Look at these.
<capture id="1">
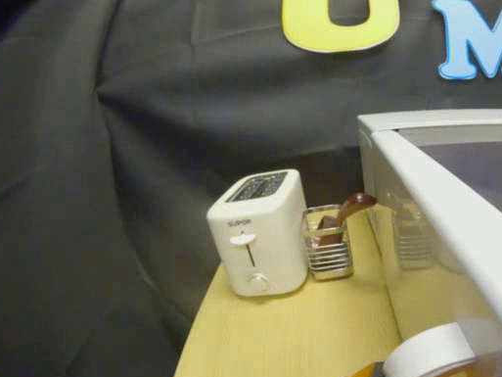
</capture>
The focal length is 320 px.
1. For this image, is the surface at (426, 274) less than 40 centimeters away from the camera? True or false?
true
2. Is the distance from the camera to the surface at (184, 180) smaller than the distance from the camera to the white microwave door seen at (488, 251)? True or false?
false
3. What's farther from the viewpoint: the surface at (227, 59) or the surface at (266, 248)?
the surface at (227, 59)
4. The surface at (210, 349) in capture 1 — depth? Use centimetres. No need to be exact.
42 centimeters
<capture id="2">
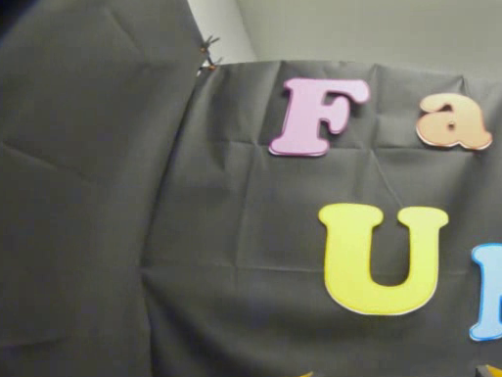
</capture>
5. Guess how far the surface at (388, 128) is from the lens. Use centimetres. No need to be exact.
91 centimeters
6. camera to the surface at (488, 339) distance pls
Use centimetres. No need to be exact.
55 centimeters
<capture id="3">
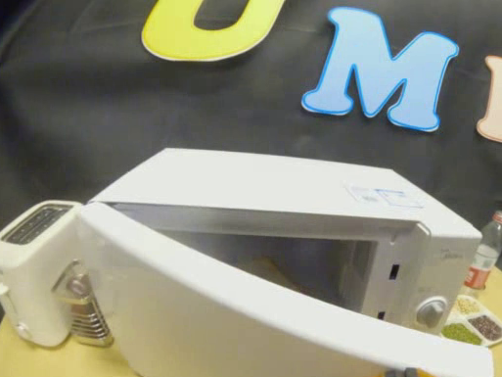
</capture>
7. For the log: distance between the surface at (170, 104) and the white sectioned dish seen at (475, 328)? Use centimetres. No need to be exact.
81 centimeters
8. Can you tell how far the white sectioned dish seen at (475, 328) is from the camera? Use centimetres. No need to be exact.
41 centimeters
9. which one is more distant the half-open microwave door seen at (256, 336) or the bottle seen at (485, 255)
the bottle
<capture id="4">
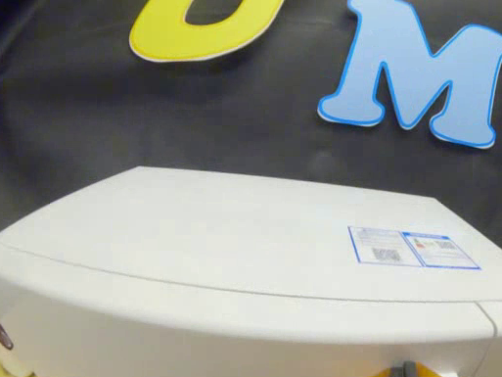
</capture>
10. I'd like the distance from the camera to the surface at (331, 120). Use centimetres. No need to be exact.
53 centimeters
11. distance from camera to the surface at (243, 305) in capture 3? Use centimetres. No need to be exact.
15 centimeters
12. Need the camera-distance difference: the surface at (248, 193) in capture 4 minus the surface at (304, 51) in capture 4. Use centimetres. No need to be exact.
-19 centimeters
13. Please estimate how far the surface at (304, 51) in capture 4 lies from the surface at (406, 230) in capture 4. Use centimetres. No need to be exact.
43 centimeters
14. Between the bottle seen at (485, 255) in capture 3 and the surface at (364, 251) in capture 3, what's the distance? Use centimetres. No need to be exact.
35 centimeters
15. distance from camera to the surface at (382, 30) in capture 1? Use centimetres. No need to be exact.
69 centimeters
